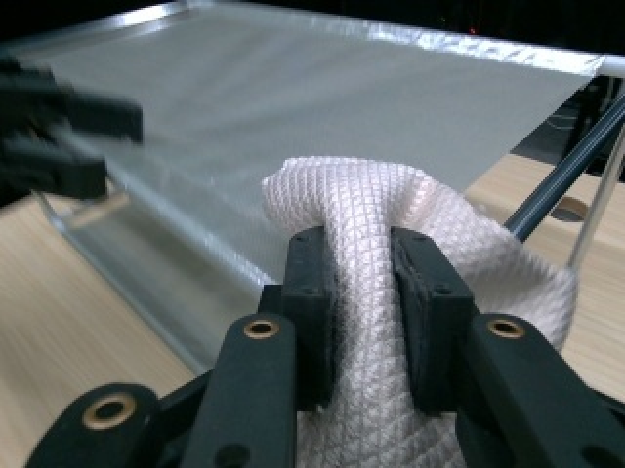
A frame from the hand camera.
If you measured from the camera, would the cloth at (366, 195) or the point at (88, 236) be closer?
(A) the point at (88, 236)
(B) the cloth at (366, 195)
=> B
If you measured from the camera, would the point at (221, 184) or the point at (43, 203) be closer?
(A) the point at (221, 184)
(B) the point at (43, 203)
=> A
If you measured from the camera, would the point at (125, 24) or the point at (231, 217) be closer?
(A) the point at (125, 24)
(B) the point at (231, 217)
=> B
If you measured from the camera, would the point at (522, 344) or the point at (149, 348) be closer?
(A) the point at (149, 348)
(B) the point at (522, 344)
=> B
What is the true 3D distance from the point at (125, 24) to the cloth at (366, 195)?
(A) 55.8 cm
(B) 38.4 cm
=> B
